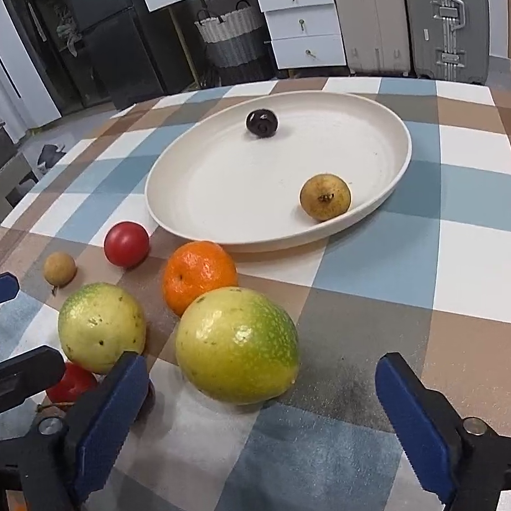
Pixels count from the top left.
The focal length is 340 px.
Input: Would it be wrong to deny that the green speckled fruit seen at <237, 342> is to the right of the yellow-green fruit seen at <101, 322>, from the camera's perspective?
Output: yes
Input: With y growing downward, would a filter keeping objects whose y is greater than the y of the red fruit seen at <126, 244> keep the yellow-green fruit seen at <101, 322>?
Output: yes
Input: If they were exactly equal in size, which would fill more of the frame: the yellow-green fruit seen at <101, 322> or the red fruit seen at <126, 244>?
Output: the yellow-green fruit
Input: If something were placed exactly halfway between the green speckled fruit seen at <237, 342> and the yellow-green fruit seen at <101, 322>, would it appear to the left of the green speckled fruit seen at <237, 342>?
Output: yes
